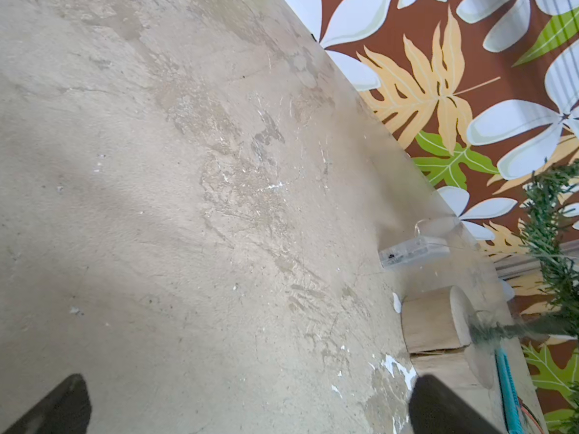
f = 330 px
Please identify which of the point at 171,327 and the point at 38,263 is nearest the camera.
point at 38,263

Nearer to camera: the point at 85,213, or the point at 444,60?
point at 85,213

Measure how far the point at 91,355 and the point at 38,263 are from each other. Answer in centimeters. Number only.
4.2

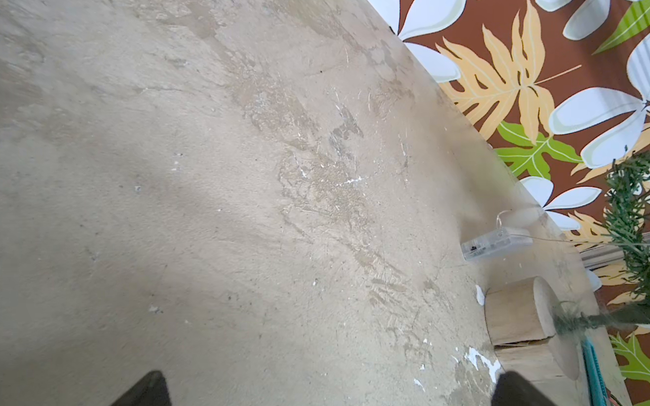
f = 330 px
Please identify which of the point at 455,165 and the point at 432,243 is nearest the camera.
point at 432,243

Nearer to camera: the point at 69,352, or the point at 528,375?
point at 69,352

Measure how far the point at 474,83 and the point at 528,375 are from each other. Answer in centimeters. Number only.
41.4

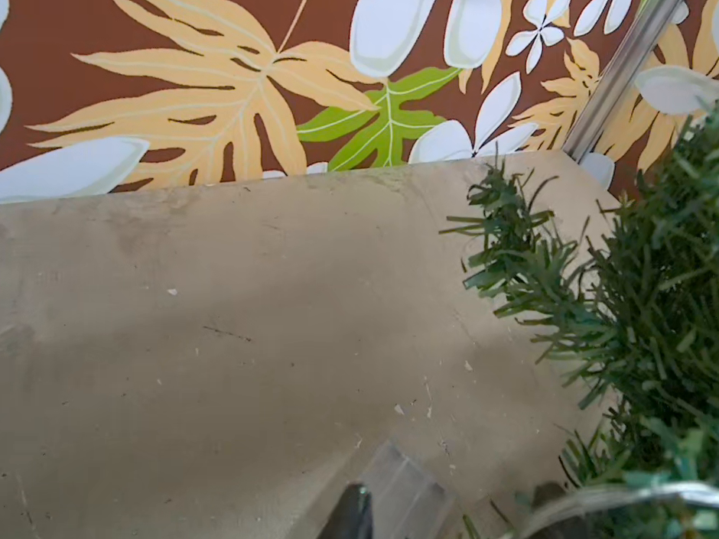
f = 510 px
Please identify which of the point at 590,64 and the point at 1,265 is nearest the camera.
point at 1,265

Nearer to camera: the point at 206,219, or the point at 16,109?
point at 16,109

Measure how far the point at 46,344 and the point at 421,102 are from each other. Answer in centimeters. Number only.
37.4

